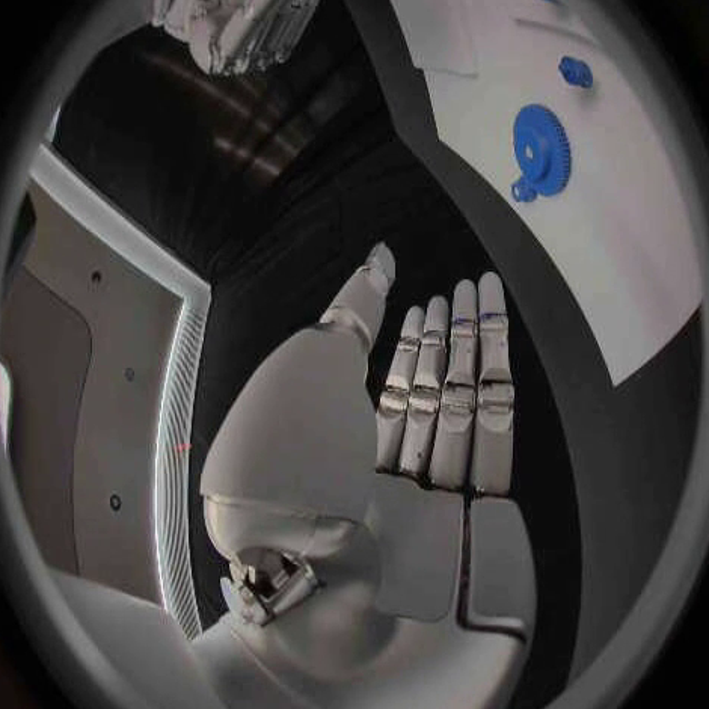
At what distance from the camera does the spot at (178, 368) appear?
Options: 10.6 inches | 5.1 inches | 21.9 inches | 45.3 inches
-> 45.3 inches
Distance to the spot at (205, 424) exceeds distance to the spot at (392, 193) by how much?
Options: 9.5 inches | 14.4 inches
-> 9.5 inches
If I'm looking through this camera, how far away is the spot at (463, 254)?
Options: 23.0 inches | 101.1 inches | 48.2 inches
-> 23.0 inches
Give the 3D distance separating the spot at (205, 424) and the spot at (178, 368).
Options: 9.8 inches | 57.6 inches | 31.9 inches | 17.6 inches
-> 17.6 inches
Which of the spot at (411, 237) or the spot at (323, 156) is the shorter distance from the camera?
Options: the spot at (323, 156) | the spot at (411, 237)
-> the spot at (411, 237)
